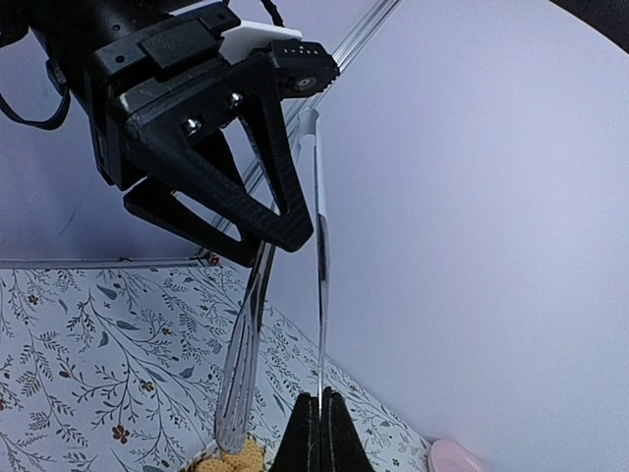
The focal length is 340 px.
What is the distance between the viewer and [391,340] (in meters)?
0.609

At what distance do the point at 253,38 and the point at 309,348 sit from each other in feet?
1.887

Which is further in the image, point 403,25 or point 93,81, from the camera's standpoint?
point 403,25

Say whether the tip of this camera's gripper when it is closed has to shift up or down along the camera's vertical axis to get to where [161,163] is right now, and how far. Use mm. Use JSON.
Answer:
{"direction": "up", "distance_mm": 75}

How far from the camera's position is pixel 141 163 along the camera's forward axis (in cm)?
10.1

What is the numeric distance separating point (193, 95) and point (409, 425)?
2.233 feet

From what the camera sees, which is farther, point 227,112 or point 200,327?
point 200,327

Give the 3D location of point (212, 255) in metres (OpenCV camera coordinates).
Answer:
(-0.231, 0.048, 0.729)

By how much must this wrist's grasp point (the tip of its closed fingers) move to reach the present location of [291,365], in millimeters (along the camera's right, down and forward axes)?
(-42, 169, 442)

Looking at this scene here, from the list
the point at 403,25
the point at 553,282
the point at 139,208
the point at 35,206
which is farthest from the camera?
the point at 403,25

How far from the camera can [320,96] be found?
2.204 feet

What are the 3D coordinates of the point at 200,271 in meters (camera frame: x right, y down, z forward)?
(-0.221, 0.073, 0.613)

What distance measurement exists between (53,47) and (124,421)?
307 mm

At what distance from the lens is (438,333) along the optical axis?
1.903ft

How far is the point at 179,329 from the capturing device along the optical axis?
0.428 metres

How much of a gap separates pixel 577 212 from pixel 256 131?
635 millimetres

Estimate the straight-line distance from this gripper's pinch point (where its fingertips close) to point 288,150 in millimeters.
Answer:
95

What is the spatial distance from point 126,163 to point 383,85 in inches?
24.63

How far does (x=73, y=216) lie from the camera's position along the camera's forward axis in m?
0.401

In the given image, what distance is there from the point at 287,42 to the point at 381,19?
2.020 ft

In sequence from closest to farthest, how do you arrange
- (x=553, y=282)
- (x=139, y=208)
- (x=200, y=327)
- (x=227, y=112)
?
(x=227, y=112)
(x=139, y=208)
(x=200, y=327)
(x=553, y=282)

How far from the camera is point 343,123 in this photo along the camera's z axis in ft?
2.166

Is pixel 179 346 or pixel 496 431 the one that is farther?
pixel 496 431

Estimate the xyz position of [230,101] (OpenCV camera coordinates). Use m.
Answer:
(-0.032, -0.050, 0.117)

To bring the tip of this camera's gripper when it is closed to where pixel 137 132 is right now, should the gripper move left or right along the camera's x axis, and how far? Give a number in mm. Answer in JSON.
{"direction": "left", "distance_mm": 57}

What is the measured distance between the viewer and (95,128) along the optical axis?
0.357ft

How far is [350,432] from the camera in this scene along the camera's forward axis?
69 millimetres
